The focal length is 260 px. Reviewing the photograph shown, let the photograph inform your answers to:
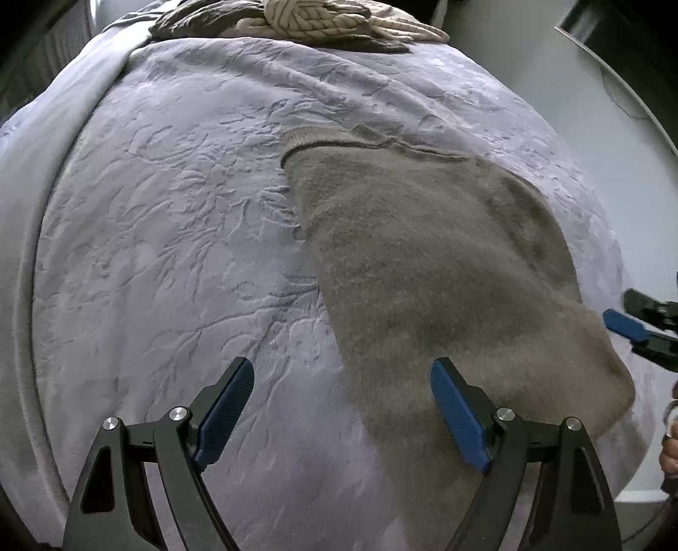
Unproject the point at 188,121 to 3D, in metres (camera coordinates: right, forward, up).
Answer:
(-0.148, 0.187, 0.162)

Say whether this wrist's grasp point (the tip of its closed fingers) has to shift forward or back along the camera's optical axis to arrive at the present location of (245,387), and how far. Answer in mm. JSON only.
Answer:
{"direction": "back", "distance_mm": 29}

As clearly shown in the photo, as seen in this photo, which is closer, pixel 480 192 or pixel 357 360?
pixel 357 360

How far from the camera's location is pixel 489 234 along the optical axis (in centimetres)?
16.8

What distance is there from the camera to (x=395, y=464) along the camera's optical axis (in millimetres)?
126

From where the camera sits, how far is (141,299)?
14.5 cm

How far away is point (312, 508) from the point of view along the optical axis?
119 millimetres

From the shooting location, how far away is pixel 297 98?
0.21 meters

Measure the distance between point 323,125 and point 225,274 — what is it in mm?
154

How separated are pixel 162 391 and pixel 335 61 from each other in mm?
358

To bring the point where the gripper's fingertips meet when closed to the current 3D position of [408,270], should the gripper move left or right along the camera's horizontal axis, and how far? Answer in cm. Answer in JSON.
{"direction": "right", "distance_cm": 4.0}

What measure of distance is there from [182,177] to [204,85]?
15.2 centimetres

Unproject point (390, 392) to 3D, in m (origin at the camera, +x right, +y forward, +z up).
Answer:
(0.028, 0.132, -0.058)

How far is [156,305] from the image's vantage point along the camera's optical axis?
147 mm

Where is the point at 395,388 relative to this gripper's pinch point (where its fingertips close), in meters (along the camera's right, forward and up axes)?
(0.031, 0.001, -0.021)

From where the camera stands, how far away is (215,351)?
5.76 inches

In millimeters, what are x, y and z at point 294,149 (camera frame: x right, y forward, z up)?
(-34, 182, 106)

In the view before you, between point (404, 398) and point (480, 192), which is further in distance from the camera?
point (480, 192)

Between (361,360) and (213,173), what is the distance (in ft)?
0.58

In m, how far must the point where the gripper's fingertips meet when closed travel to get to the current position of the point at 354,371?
0.02

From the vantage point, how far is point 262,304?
16.2 cm

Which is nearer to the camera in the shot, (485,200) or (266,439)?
(266,439)

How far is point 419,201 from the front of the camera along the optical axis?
0.553ft

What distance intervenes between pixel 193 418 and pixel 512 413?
0.11 meters

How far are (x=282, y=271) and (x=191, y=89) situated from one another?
26.3 centimetres
